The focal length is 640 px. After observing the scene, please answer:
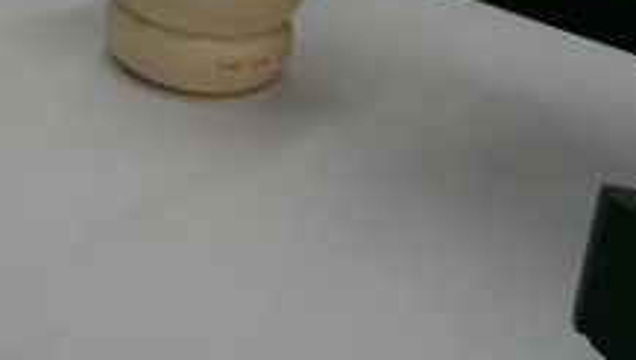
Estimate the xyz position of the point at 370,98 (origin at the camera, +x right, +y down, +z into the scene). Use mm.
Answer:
(27, -45, 362)

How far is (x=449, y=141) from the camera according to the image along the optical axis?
344 millimetres

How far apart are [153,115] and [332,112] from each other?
96 mm

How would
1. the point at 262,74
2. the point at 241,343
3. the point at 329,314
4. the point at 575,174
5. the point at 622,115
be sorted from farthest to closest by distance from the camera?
the point at 622,115 → the point at 575,174 → the point at 262,74 → the point at 329,314 → the point at 241,343

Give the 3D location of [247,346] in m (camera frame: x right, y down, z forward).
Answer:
(-0.023, 0.053, 0.203)

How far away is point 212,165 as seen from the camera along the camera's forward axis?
27.5cm

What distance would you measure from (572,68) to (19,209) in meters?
0.383

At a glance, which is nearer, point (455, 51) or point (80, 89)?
point (80, 89)

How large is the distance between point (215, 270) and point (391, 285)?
6.6cm

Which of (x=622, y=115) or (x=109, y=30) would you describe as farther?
(x=622, y=115)

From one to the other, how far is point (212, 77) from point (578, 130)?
0.214m

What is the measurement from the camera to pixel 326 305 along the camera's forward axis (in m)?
0.226

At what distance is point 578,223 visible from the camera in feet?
1.019

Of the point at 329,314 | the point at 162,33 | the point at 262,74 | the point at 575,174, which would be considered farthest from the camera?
the point at 575,174

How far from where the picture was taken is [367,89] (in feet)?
1.214

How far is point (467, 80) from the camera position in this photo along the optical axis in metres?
0.411

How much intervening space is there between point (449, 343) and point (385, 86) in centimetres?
18.8

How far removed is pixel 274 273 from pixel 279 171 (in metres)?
0.065

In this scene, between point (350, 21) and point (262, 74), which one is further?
point (350, 21)

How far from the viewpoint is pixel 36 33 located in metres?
0.335

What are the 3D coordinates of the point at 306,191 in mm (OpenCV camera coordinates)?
(-6, 5, 277)

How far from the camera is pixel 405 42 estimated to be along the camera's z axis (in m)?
0.442

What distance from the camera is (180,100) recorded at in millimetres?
312
